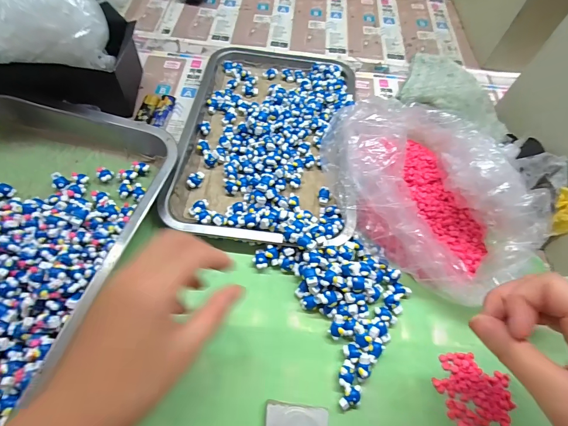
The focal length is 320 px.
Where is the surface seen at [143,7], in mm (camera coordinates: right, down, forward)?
(-240, -351, 554)

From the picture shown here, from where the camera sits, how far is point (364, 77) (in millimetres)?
498

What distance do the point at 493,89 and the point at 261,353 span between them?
52.1 centimetres

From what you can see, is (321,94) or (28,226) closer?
(28,226)

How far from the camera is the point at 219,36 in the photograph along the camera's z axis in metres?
0.530

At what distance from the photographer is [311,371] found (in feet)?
0.936

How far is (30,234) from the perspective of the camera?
310 millimetres

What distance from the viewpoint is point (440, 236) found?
34.5 centimetres

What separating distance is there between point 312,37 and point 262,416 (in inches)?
21.47

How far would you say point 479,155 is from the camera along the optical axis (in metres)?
0.307

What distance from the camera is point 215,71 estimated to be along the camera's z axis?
0.460 meters

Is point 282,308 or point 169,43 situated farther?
point 169,43

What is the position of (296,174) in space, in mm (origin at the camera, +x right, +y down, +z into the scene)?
(15, -46, 386)

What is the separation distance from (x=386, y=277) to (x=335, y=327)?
7.4 cm

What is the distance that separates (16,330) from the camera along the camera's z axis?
0.887 feet

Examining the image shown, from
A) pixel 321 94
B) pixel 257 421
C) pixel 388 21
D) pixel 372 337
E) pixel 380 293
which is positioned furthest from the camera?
pixel 388 21

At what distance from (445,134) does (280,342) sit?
0.299 m

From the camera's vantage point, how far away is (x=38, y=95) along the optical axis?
1.252 feet

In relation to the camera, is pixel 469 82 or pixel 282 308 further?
pixel 469 82

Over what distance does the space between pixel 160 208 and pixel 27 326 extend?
147 millimetres

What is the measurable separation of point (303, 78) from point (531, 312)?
0.399 m

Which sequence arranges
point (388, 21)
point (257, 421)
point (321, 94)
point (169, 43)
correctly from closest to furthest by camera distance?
point (257, 421)
point (321, 94)
point (169, 43)
point (388, 21)

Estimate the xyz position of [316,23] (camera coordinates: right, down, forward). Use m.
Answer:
(0.057, -0.332, 0.569)
